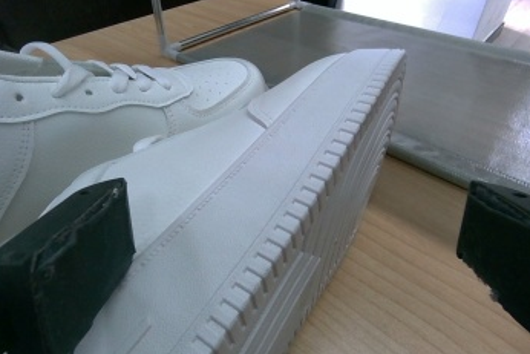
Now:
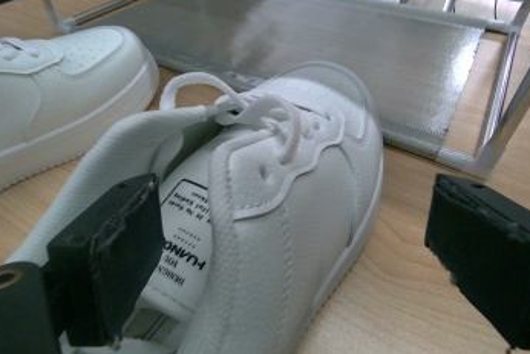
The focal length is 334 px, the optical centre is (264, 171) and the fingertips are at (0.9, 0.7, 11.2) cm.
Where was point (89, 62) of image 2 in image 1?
[216, 96]
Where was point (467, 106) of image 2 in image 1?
out of view
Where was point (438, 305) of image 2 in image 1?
out of view
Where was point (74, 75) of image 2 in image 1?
[201, 111]
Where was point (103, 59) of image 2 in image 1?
[229, 94]
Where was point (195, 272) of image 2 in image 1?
out of view
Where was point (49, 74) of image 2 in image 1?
[179, 108]
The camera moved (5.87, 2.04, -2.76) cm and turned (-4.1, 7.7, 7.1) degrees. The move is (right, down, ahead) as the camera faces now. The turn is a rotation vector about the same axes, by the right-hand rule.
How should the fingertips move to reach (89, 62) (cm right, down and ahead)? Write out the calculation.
In image 1: (216, 96)
Lens distortion: small
Corrected for the turn = (216, 96) rotated by (4.1, -7.7, -7.1) degrees = (157, 77)
Shift in x = 157 - 89 = 68 px
Pixels from centre = 157 - 264 = -107 px
Depth = (focal length × move right - pixels from centre × move ahead) / shift = (334 × 5.87 - (-107) × (-2.76)) / 68 = (1960.58 - 295.32) / 68 = 1665.26 / 68 = 24.5 cm
Right of the camera = (x - centre x) × depth / focal length = (89 - 264) × 24.5 / 334 = -12.8 cm
Down from the camera = (y - centre y) × depth / focal length = (62 - 171) × 24.5 / 334 = -8.0 cm
From the fingertips = (right, down, depth) - fingertips = (-12.8, -8.0, 24.5) - (0.9, 0.7, 11.2) = (-13.7, -8.7, 13.3) cm
Would closing now pinch that exact spot? no
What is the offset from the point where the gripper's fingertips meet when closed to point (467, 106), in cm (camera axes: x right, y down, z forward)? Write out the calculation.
In image 1: out of view, so can't triangulate
Estimated depth ≈ 28.6 cm
Right of the camera ≈ 17.6 cm
Down from the camera ≈ -5.6 cm
From the fingertips = (right, down, depth) - fingertips = (17.6, -5.6, 28.6) - (0.9, 0.7, 11.2) = (16.7, -6.3, 17.4) cm
Would closing now pinch that exact spot? no
